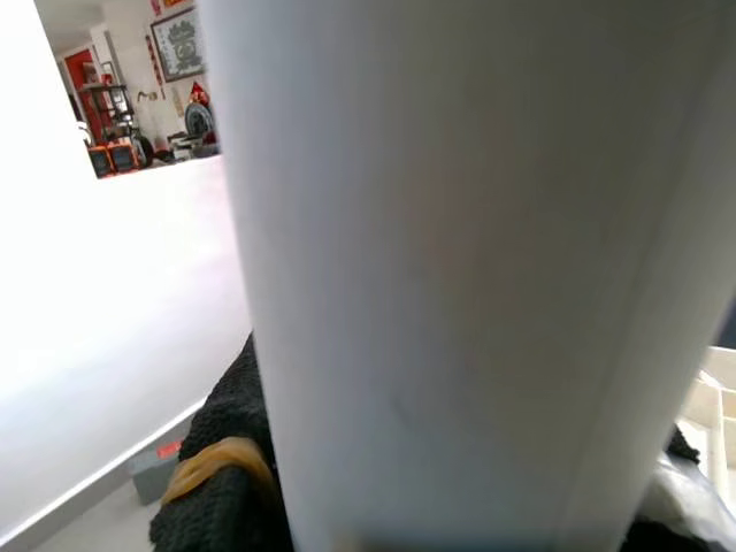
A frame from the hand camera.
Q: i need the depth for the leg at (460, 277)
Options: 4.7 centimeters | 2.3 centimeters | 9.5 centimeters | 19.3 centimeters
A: 4.7 centimeters
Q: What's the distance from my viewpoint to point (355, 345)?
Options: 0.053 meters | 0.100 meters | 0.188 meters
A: 0.053 meters
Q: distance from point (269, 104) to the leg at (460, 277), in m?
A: 0.026 meters
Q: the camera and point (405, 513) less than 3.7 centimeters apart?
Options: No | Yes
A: No
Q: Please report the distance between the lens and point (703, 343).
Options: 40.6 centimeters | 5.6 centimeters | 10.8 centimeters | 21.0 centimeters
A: 5.6 centimeters
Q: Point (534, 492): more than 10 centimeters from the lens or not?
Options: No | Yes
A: No
